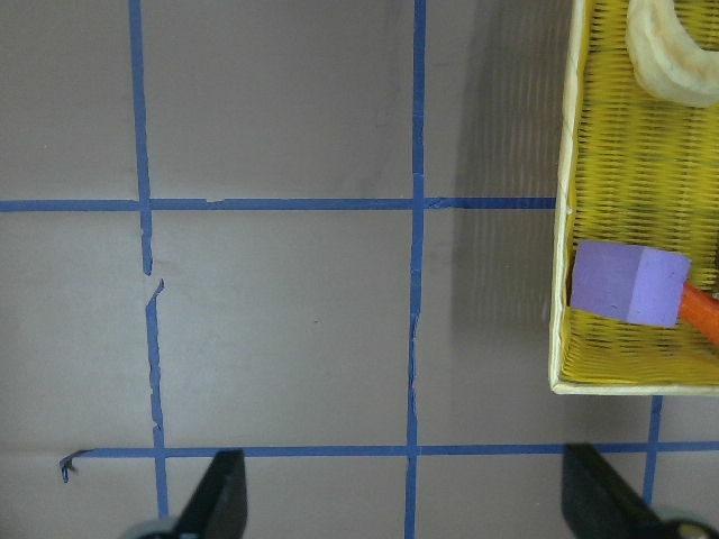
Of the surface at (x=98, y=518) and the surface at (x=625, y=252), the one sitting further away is the surface at (x=98, y=518).
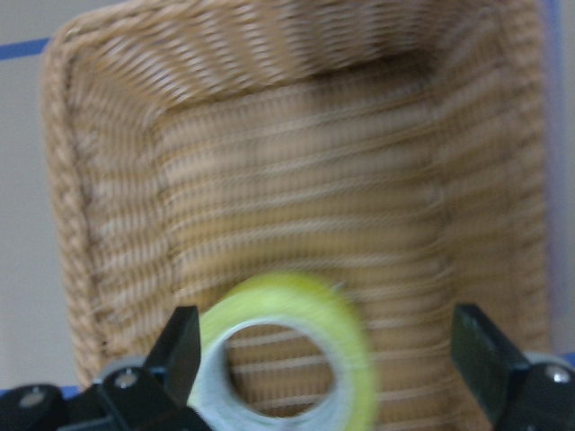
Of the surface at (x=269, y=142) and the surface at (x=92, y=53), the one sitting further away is the surface at (x=269, y=142).
